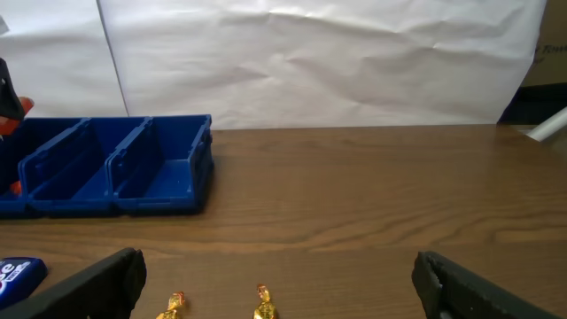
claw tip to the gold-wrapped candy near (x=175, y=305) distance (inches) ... 8.3
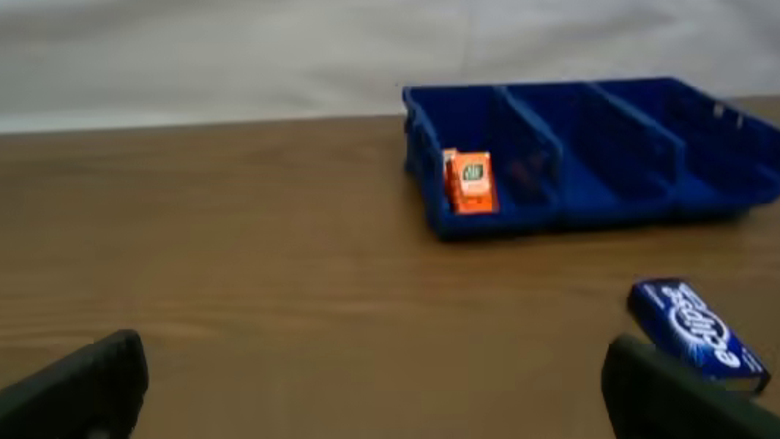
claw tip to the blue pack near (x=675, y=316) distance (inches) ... 10.9
